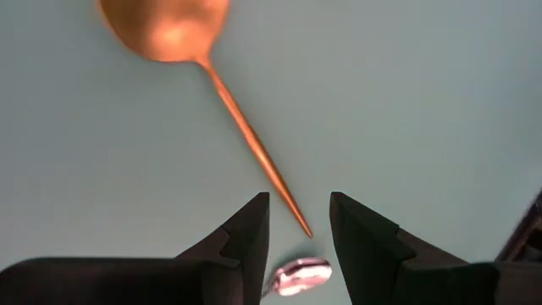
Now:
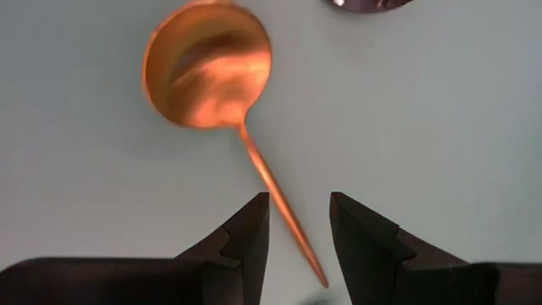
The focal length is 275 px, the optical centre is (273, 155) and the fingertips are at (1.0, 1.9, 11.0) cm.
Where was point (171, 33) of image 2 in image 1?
out of view
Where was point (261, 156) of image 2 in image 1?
[233, 98]
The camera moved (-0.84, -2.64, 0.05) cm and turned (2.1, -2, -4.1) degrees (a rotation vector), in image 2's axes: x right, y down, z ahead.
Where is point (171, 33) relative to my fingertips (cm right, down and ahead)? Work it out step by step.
Match in image 1: out of view, so can't triangulate
Depth ≈ 9.6 cm
Right of the camera = (x − centre x) × depth / focal length = (171 − 273) × 9.6 / 275 = -3.6 cm
Down from the camera = (y − centre y) × depth / focal length = (33 − 155) × 9.6 / 275 = -4.3 cm
Offset = (right, down, depth) − fingertips = (-3.6, -4.3, 9.6) − (1.0, 1.9, 11.0) = (-4.6, -6.2, -1.4) cm
Between the fingers? no
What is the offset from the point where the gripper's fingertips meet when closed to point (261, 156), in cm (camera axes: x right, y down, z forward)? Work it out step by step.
Match in image 1: (233, 98)
Lens distortion: small
Corrected for the turn = (233, 98) rotated by (-2.1, 2, 4.1) degrees = (247, 106)
Parallax in y = 106 − 156 = -50 px
Pixels from centre = 106 − 155 = -49 px
Depth = (focal length × move down − pixels from centre × move ahead) / parallax = (275 × (-2.64) − (-49) × 0.05) / (-50) = (-726 − (-2.45)) / (-50) = -723.55 / (-50) = 14.5 cm
Right of the camera = (x − centre x) × depth / focal length = (261 − 273) × 14.5 / 275 = -0.6 cm
Down from the camera = (y − centre y) × depth / focal length = (156 − 155) × 14.5 / 275 = 0.1 cm
Offset = (right, down, depth) − fingertips = (-0.6, 0.1, 14.5) − (1.0, 1.9, 11.0) = (-1.6, -1.8, 3.5) cm
Between the fingers? no
